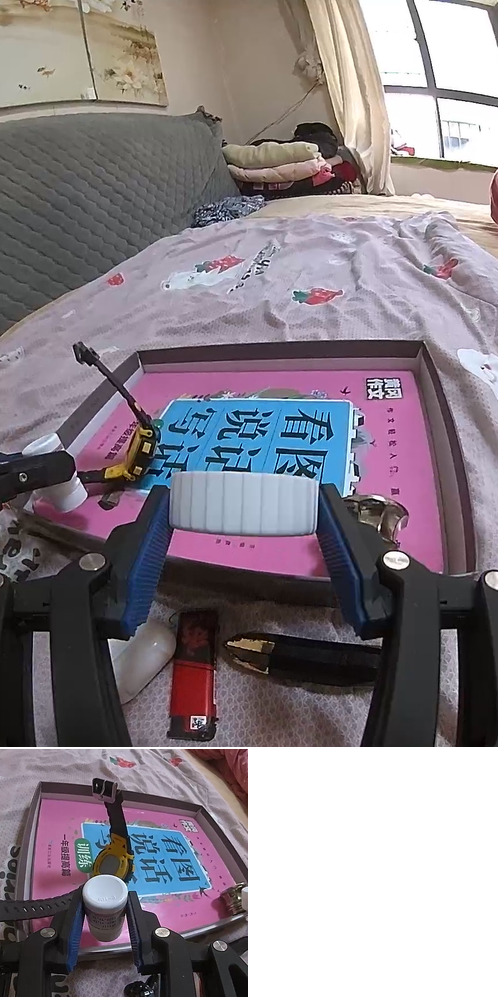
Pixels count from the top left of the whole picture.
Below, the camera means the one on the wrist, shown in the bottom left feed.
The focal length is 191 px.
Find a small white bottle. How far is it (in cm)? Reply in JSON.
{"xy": [104, 906], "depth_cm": 9.9}
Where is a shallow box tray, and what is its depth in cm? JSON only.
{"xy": [30, 832], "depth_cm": 19.6}
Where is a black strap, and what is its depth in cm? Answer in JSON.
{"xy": [113, 857], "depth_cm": 18.3}
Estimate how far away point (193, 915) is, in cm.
19.3
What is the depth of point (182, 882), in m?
0.22
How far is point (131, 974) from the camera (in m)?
0.14
